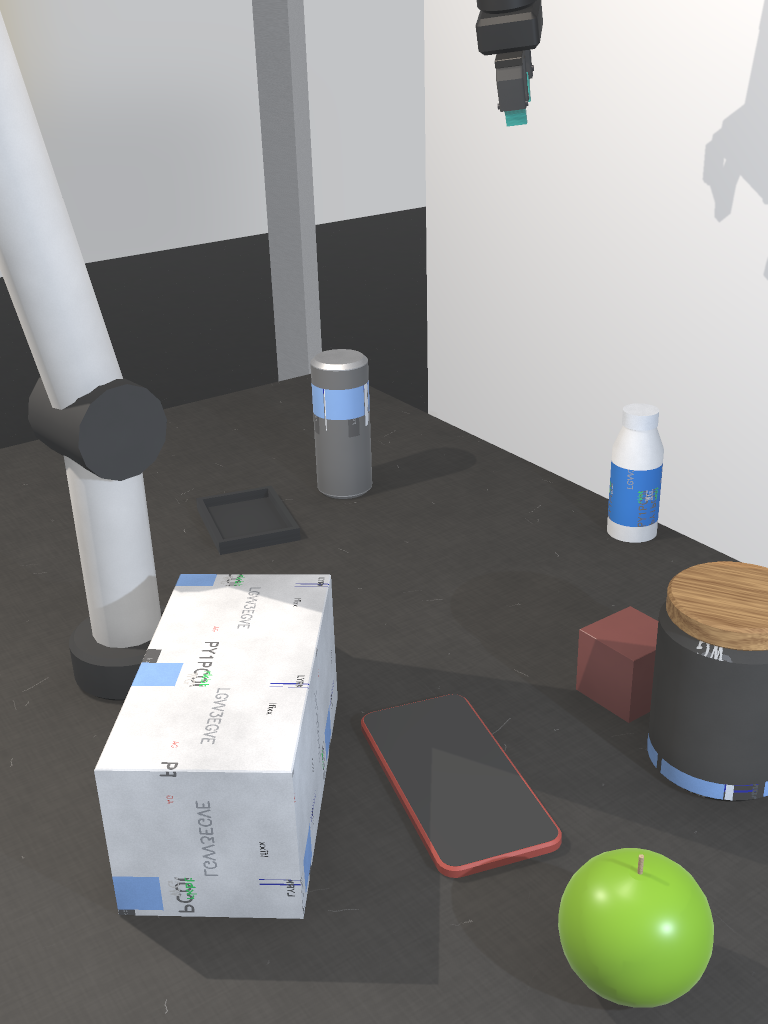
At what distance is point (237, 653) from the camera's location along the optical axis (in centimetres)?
67.0

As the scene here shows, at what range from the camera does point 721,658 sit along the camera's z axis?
2.115 ft

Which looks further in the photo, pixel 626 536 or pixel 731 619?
pixel 626 536

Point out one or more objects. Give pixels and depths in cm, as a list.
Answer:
- cube (618, 662): 75.4 cm
- box (223, 750): 58.8 cm

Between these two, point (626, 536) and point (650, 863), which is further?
point (626, 536)

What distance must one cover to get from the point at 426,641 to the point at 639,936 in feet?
1.18

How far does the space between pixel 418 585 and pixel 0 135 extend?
473 mm

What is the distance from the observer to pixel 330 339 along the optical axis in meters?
4.10

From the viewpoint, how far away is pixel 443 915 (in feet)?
2.02

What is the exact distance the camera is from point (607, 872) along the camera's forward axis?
0.55 meters

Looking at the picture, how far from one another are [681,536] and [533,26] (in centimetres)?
43.8

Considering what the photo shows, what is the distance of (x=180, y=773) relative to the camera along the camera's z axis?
1.888 feet

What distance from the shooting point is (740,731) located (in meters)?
0.66

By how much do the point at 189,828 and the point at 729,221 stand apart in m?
0.77

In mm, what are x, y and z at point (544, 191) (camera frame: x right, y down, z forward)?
(177, -353, 1262)

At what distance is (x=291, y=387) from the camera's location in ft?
4.52

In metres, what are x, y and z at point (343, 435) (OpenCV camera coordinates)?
(-0.037, -0.071, 1.058)

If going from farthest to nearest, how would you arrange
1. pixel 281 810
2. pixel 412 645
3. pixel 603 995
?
1. pixel 412 645
2. pixel 281 810
3. pixel 603 995
